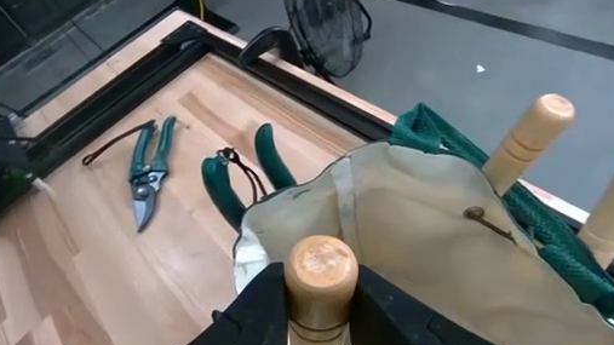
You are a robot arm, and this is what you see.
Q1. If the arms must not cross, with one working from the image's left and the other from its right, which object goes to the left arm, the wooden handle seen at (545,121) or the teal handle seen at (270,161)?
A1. the teal handle

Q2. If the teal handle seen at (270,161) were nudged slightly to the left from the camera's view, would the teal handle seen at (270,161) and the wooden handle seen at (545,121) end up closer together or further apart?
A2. further apart

